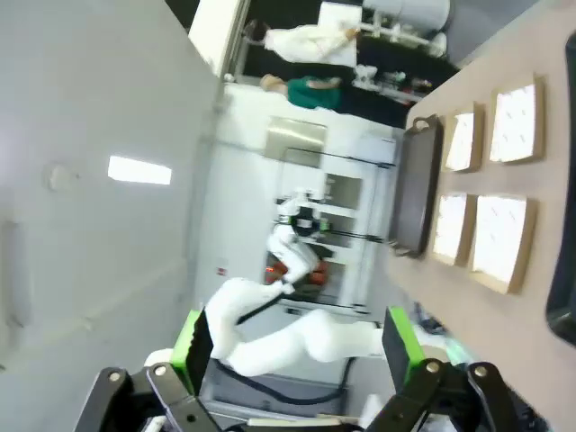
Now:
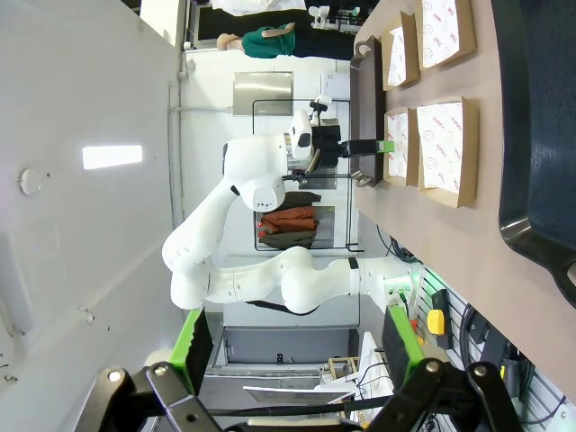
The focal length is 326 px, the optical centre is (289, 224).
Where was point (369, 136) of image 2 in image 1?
[414, 209]
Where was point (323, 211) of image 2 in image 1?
[334, 268]
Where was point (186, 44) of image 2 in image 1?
[227, 76]
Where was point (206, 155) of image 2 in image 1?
[229, 191]
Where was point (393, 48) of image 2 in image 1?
[456, 132]
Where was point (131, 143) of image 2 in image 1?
[162, 164]
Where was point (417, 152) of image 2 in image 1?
[471, 237]
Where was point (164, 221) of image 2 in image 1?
[177, 248]
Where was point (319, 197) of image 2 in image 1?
[331, 253]
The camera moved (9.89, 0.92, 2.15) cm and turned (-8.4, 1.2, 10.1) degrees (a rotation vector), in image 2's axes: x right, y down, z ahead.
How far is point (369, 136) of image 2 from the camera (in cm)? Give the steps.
Match in image 1: (414, 209)
Lens distortion: too large to triangulate
Depth ~ 86.7 cm
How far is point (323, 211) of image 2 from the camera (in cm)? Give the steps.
Match in image 1: (334, 268)
Lens distortion: small
Corrected for the turn = (334, 268) rotated by (8.4, -1.2, -10.1) degrees = (330, 212)
Disparity in x = 330 - 323 = 7 px, too small to triangulate
Depth ~ 439.0 cm
